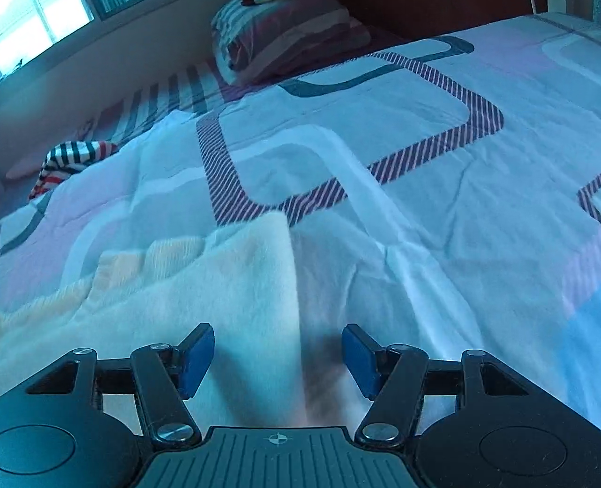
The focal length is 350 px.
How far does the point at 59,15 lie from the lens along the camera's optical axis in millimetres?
1503

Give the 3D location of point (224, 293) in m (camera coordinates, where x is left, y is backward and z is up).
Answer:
(0.040, -0.180, -0.026)

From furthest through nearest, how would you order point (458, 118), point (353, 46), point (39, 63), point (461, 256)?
point (39, 63) > point (353, 46) > point (458, 118) > point (461, 256)

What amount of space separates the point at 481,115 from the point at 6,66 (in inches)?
99.04

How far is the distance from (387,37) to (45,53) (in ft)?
5.561

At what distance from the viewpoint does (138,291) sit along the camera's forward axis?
0.660 ft

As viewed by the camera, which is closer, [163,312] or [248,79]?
[163,312]

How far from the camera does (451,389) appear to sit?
0.085 meters

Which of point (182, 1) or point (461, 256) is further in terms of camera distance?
point (182, 1)

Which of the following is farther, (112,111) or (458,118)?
(112,111)

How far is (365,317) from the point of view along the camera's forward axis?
16.4 cm

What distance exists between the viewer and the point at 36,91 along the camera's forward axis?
135.6cm

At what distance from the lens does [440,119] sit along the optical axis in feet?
0.847

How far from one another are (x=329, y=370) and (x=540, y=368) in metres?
0.098

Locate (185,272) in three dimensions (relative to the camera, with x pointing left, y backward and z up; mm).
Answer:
(69, -202, -17)

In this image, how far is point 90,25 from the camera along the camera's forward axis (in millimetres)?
1299

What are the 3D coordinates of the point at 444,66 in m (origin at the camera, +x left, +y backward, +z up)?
(-0.162, -0.328, 0.196)

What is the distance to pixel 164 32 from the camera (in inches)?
57.56

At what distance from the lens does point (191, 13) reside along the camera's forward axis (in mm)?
1450

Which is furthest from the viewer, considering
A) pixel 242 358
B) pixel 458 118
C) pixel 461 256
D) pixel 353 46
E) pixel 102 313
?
pixel 353 46

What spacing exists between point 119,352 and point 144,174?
214mm

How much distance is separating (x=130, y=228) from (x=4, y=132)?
79.17 inches

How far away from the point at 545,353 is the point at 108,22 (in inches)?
79.42
